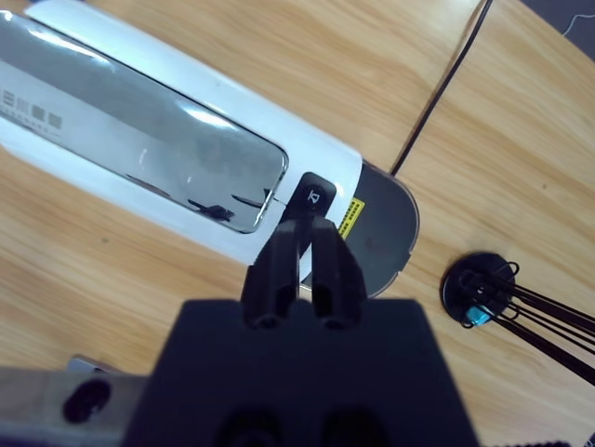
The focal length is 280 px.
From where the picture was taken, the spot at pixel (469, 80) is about 35.3cm away.
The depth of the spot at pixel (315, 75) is 33.9cm.
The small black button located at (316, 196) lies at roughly 14.4cm from the camera.
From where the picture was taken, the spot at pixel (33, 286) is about 35.5cm away.
